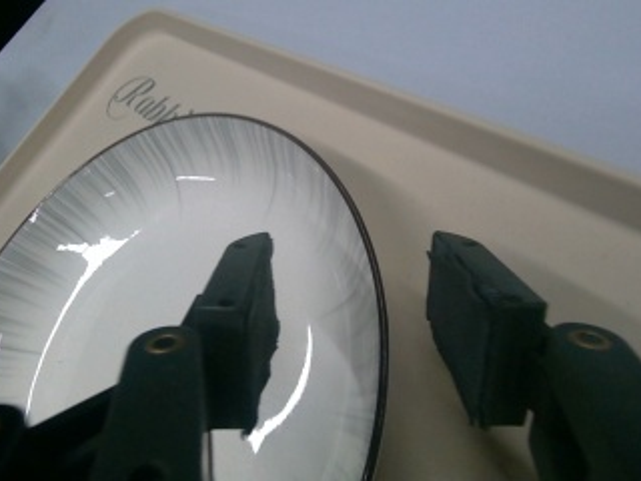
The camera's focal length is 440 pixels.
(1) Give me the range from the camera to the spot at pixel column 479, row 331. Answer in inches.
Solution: 2.9 in
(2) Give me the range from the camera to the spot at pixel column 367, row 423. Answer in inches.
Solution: 4.7 in
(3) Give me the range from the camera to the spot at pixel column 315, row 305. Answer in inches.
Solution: 5.3 in
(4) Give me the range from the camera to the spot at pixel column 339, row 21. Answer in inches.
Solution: 7.9 in
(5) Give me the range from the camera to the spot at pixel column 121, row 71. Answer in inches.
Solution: 10.5 in
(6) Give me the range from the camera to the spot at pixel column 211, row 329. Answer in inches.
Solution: 2.7 in
